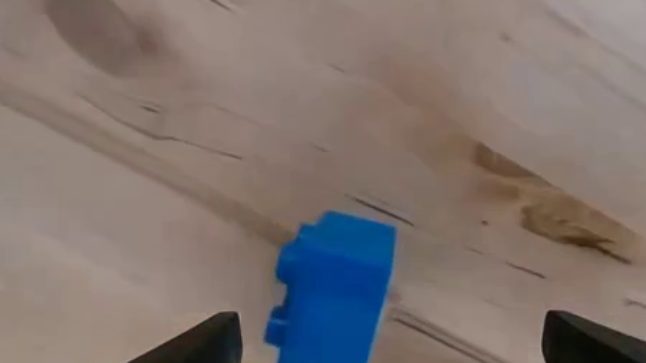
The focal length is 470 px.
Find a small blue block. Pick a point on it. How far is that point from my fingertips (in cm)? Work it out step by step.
Where the fingertips would meet: pixel (398, 330), depth: about 10.9 cm
Small blue block: pixel (333, 299), depth: about 10.4 cm
Forward = object depth - fingertip depth = 10.4 - 10.9 = -0.5 cm
Right of the fingertips: about -1.5 cm
Down from the fingertips: about -0.8 cm
Distance = sqrt(forward^2 + right^2 + down^2) = sqrt((-0.5)^2 + (-1.5)^2 + (-0.8)^2) = 1.8 cm
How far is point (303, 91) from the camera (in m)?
0.118
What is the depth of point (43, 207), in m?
0.135
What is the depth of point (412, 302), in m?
0.132
